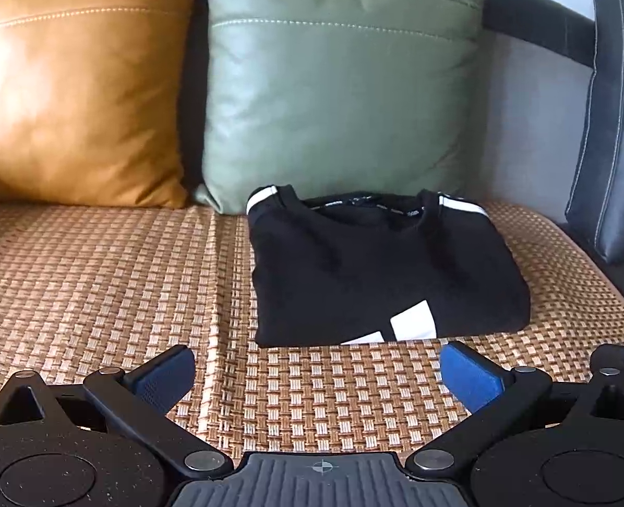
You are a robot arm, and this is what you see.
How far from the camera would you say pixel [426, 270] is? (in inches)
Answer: 14
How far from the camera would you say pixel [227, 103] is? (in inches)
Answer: 19
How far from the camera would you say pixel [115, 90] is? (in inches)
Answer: 17
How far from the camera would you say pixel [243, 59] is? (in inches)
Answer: 18
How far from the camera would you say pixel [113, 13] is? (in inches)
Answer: 15
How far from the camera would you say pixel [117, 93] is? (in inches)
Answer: 17
